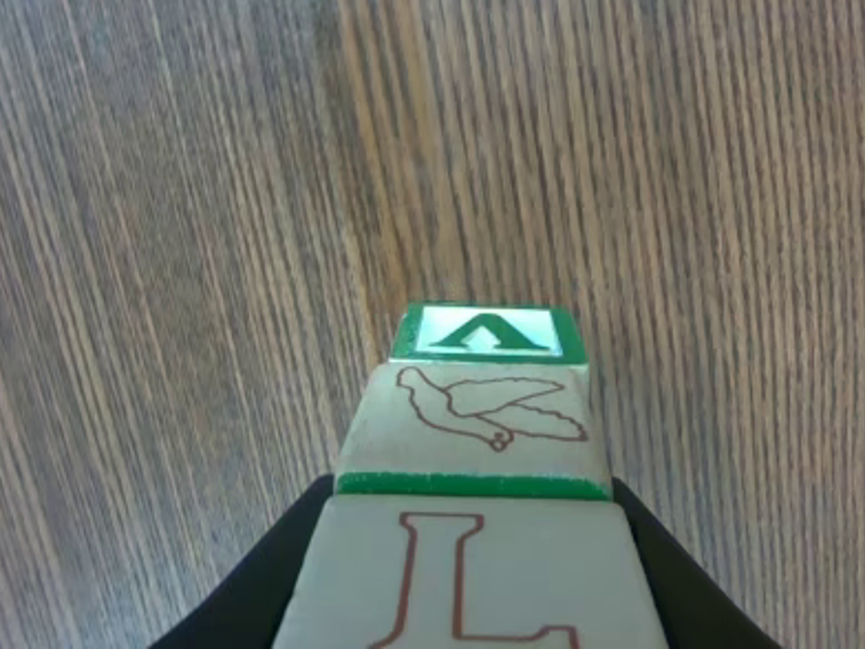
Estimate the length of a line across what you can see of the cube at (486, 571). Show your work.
Real size ≈ 3.2 cm
Opposite edges: (303, 571), (641, 571)
Size in the image = 641 − 303 = 338 px
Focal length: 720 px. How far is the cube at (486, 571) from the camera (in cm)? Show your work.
Distance from the camera = focal length × real size ÷ size in the image = 720 × 3.2 ÷ 338 = 6.8 cm
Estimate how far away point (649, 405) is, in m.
0.14
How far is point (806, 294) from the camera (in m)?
0.13
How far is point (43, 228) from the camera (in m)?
0.13
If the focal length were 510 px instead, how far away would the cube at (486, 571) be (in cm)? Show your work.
Distance from the camera = focal length × real size ÷ size in the image = 510 × 3.2 ÷ 338 = 4.8 cm
